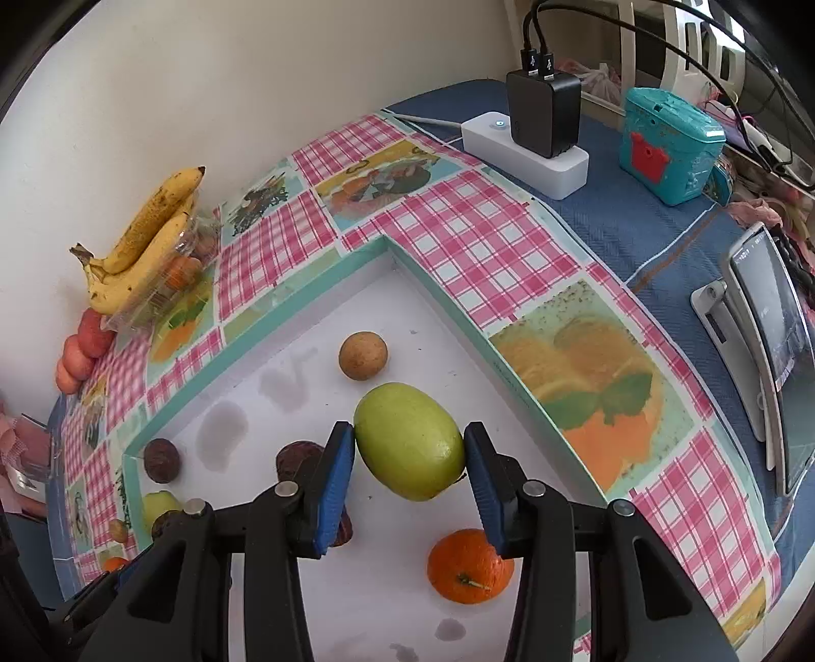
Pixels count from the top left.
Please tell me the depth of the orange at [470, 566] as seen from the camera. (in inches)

3.8 inches.

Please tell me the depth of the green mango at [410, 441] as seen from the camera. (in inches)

4.1 inches.

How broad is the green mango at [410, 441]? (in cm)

Best guess: 3.7 centimetres.

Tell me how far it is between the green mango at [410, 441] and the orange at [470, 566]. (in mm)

It comes to 56 millimetres.

